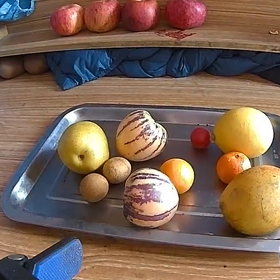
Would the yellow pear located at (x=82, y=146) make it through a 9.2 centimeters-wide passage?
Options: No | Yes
Yes
